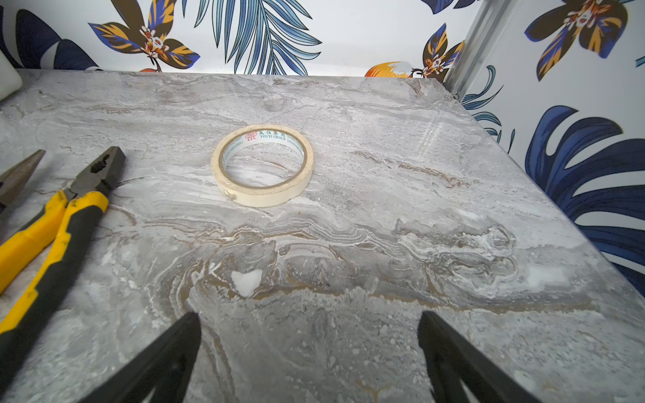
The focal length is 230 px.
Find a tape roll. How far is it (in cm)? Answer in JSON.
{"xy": [252, 196], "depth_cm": 19.2}
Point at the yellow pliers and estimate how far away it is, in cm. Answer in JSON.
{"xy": [66, 221], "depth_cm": 16.2}
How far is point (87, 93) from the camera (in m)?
0.293
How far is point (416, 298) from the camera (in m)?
0.160
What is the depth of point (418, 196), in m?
0.222
